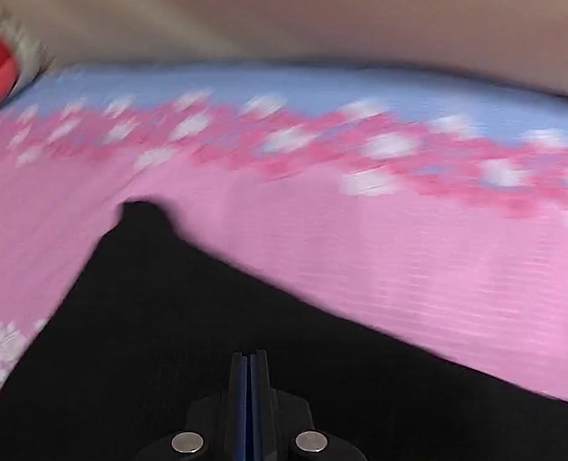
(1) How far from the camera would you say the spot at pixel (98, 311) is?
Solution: 18.0 centimetres
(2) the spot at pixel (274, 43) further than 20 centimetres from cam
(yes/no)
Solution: Yes
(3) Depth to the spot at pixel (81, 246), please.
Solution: 26.7 centimetres
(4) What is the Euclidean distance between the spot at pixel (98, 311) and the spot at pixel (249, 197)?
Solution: 14.4 centimetres
